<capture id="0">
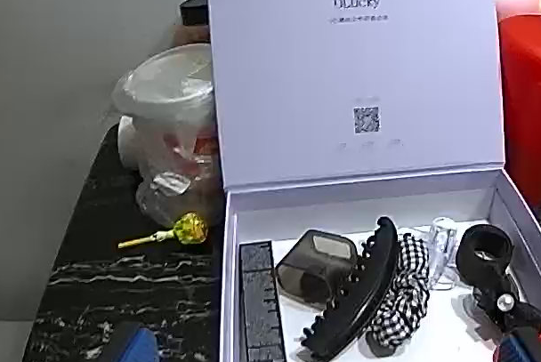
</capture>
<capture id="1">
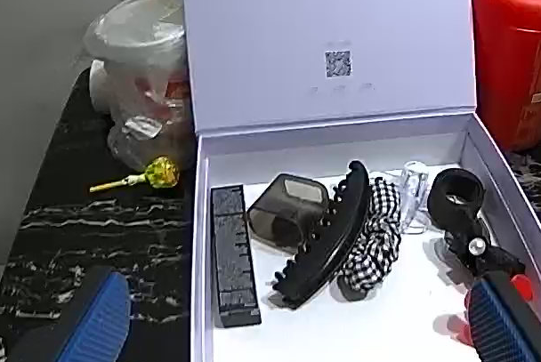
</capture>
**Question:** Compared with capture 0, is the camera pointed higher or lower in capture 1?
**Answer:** lower

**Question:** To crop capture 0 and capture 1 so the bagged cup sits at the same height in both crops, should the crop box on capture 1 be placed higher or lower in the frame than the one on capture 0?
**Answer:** higher

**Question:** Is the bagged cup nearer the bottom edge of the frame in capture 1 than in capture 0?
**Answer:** no

